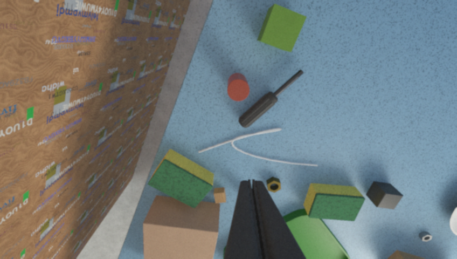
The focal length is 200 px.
wrist image vertical delta from the gripper axis to the block located at (281, 27) = 8 cm up.
claw alignment to the block located at (220, 195) = 3 cm left, 22 cm down.
tool tip to the block located at (281, 27) along axis = 20 cm.
